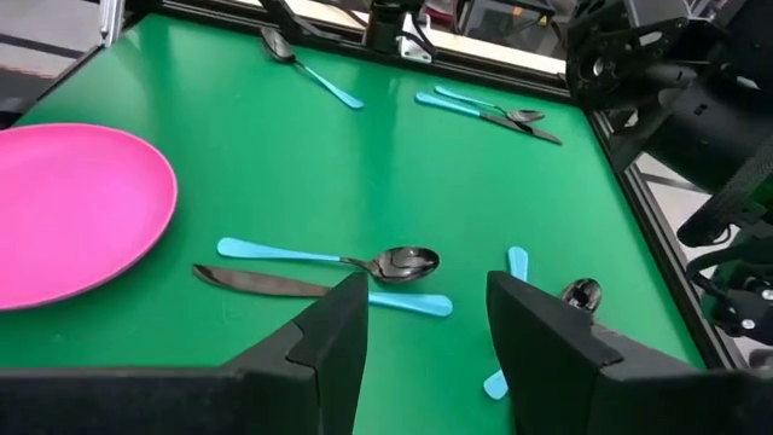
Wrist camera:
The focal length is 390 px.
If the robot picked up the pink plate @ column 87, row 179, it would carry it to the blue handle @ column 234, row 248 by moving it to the right in the frame.
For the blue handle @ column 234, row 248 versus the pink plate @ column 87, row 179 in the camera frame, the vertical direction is down.
